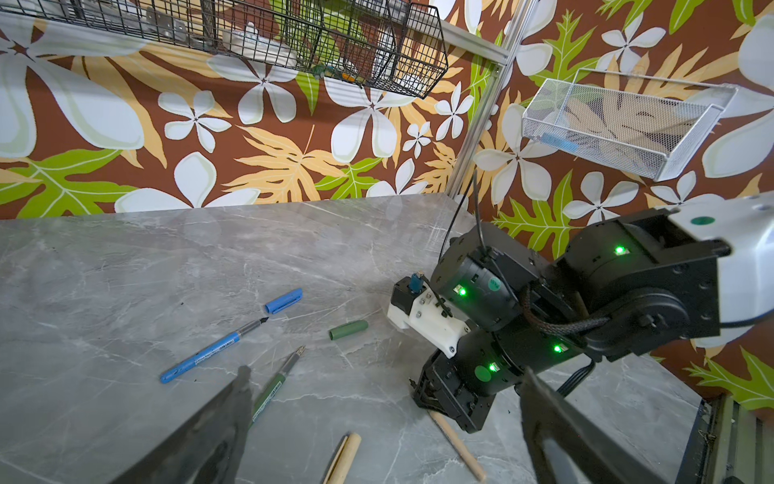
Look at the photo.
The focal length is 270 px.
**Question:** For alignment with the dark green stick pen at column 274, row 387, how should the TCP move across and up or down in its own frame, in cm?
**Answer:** left 12.4 cm, then down 18.8 cm

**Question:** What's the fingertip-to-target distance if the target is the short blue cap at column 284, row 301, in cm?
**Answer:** 33.8 cm

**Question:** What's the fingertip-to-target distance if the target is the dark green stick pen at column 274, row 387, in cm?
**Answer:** 26.5 cm

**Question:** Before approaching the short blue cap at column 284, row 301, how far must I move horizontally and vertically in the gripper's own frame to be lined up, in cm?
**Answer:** left 14.7 cm, then down 16.8 cm

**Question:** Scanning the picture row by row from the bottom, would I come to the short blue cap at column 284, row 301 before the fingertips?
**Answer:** no

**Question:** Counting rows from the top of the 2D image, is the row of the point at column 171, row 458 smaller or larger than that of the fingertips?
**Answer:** larger

